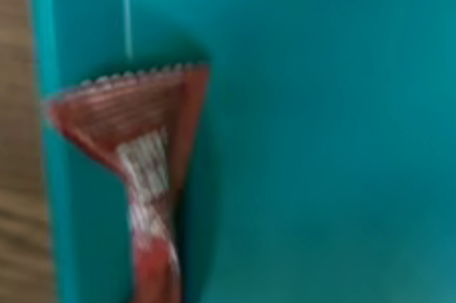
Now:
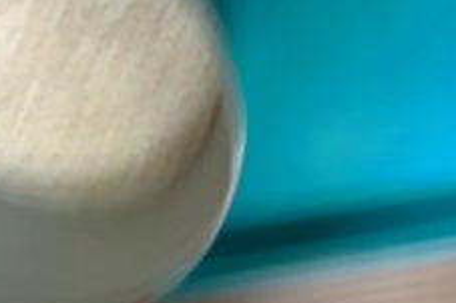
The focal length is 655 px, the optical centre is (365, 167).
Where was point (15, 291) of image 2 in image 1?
out of view
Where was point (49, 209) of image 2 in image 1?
out of view
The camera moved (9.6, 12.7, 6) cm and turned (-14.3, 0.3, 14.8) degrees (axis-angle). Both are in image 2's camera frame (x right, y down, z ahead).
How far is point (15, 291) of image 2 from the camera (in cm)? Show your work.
Match in image 1: out of view, so can't triangulate
Depth by eye ≈ 18.0 cm
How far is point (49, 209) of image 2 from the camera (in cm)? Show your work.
Match in image 1: out of view, so can't triangulate
Depth by eye ≈ 19.8 cm
